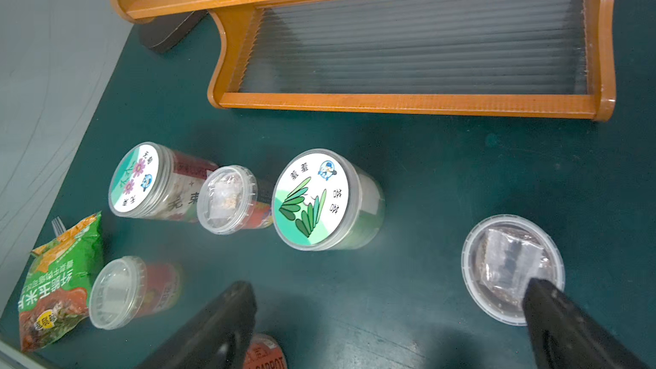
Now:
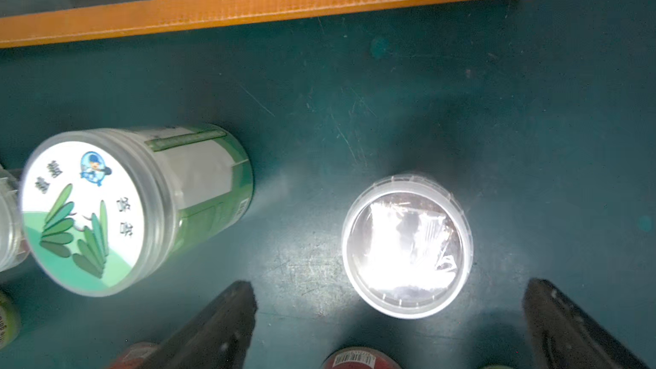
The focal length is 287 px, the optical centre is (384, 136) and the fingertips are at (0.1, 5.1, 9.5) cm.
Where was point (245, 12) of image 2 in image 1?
[411, 106]
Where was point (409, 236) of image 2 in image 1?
[513, 260]
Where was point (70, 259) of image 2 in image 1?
[293, 222]
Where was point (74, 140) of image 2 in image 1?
[321, 153]
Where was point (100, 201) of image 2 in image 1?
[324, 189]
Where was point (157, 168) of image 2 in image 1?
[357, 179]
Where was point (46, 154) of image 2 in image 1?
[302, 158]
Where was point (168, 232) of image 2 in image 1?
[352, 220]
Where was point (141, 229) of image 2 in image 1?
[343, 209]
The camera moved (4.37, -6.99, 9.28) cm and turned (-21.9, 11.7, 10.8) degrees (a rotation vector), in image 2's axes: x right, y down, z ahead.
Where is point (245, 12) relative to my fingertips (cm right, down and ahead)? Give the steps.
In image 1: (411, 106)
Lens distortion: small
Corrected for the turn = (411, 106) rotated by (21.9, -11.7, -10.8) degrees = (333, -15)
Disparity in x = 333 - 245 = 88 px
Pixels from centre = 333 - 384 = -51 px
Depth = (focal length · move right - pixels from centre · move ahead) / disparity = (287 · 4.37 - (-51) · 9.28) / 88 = (1254.19 - (-473.28)) / 88 = 1727.47 / 88 = 19.6 cm
Right of the camera ≈ -9.6 cm
Down from the camera ≈ -7.9 cm
From the fingertips = (right, down, depth) - fingertips = (-9.6, -7.9, 19.6) - (0.1, 5.1, 9.5) = (-9.7, -13.0, 10.1) cm
Would the fingertips close on that exact spot? no
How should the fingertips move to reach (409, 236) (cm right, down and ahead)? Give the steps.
In image 1: (513, 260)
Lens distortion: small
Corrected for the turn = (513, 260) rotated by (21.9, -11.7, -10.8) degrees = (450, 122)
Disparity in y = 122 - 236 = -114 px
Pixels from centre = 122 - 136 = -14 px
Depth = (focal length · move down - pixels from centre · move ahead) / disparity = (287 · (-6.99) - (-14) · 9.28) / (-114) = (-2006.13 - (-129.92)) / (-114) = -1876.21 / (-114) = 16.5 cm
Right of the camera ≈ 1.4 cm
Down from the camera ≈ 5.4 cm
From the fingertips = (right, down, depth) - fingertips = (1.4, 5.4, 16.5) - (0.1, 5.1, 9.5) = (1.3, 0.3, 7.0) cm
Would the fingertips close on that exact spot? no
